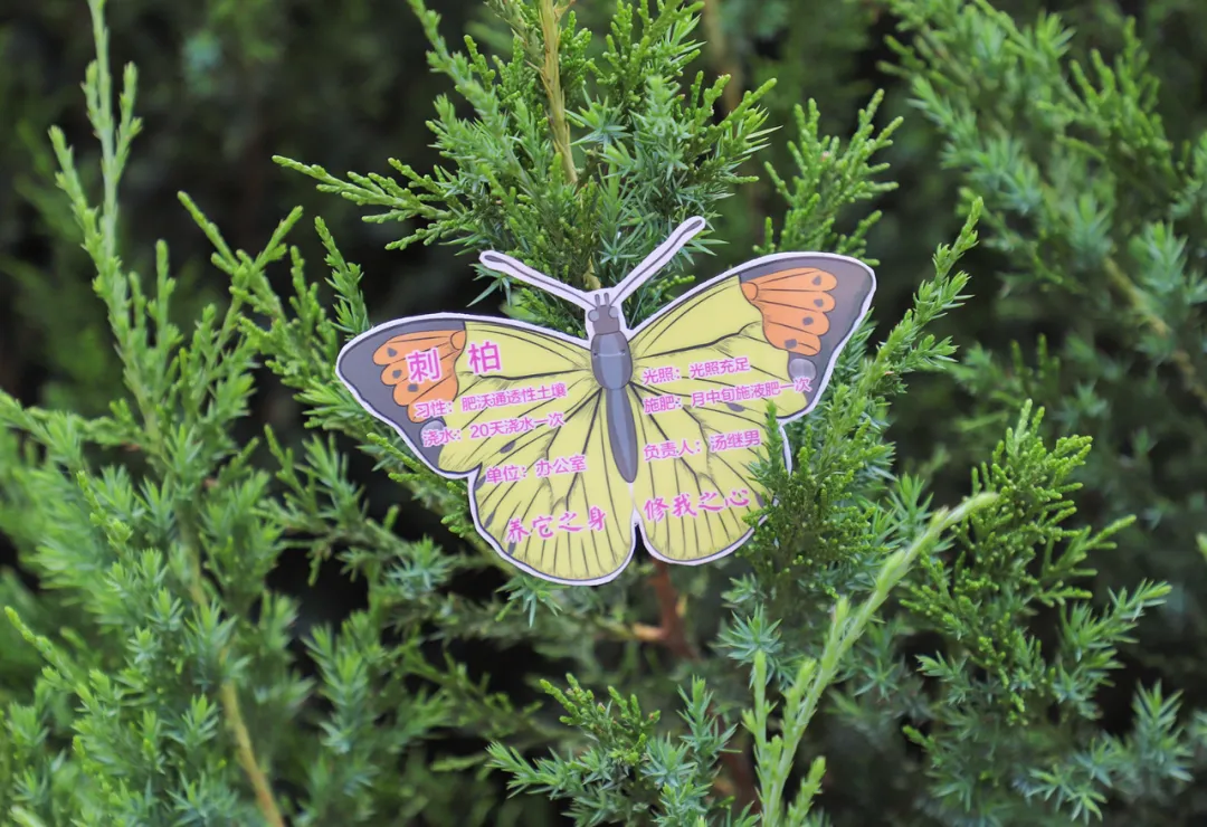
Does the gap between the lens and the butterfly-shaped plant tag near (616, 406) exceed 10 in? Yes or no?
Yes
Which one is farther, camera-wise: the spot at pixel (513, 380) or the spot at pixel (1136, 522)? Reply in plain English.
Farther: the spot at pixel (1136, 522)
Estimate the camera's range to the spot at pixel (599, 552). Give it in inches. Reply in plain English.
21.0 in from the camera.
I want to know how far the spot at pixel (654, 371) is from the camera. Give it in inches. Reply in plain English.
20.9 in, roughly.
